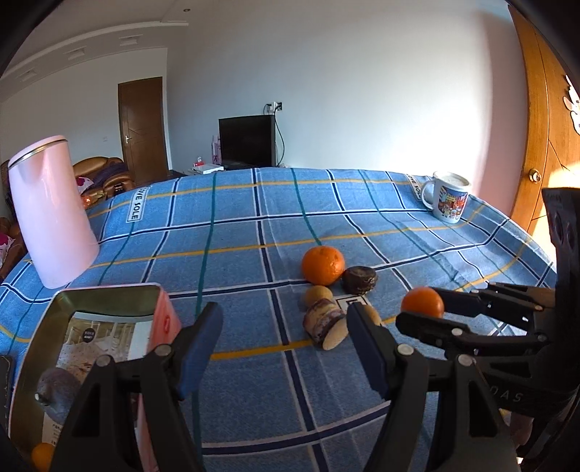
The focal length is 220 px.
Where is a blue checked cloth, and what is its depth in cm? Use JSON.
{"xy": [281, 403], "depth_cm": 12.8}
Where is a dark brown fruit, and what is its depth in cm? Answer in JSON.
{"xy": [359, 279], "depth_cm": 21.4}
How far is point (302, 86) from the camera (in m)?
1.265
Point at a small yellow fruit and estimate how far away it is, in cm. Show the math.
Pixel: (317, 292)
Edges: (303, 299), (330, 290)
Size in the image = √((330 − 303)² + (299 − 290)²) = 28 px
Physical size ≈ 2.6 cm
Depth = focal length × physical size / size in the image = 220 × 2.6 / 28 = 20.4 cm
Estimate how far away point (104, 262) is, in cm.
25.8
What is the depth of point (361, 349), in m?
0.089
